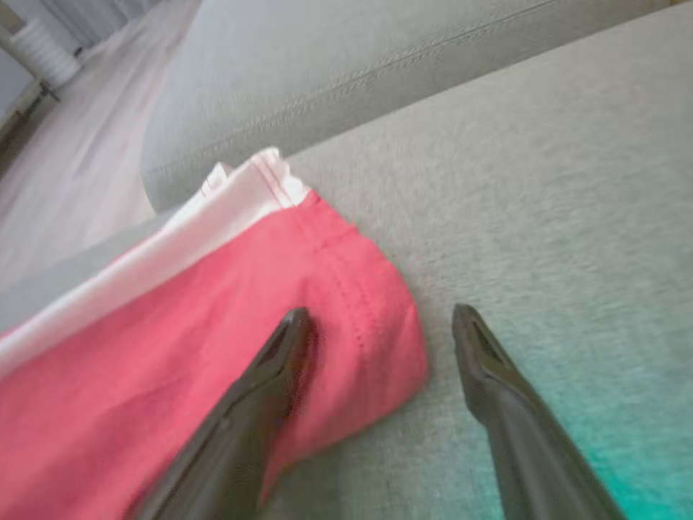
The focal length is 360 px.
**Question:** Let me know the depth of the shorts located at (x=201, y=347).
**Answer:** I'd say 13 cm.

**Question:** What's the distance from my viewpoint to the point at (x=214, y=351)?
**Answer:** 13 cm or so.

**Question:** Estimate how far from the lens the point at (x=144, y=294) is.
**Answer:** 16 cm.

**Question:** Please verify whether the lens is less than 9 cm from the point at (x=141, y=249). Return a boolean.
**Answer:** False

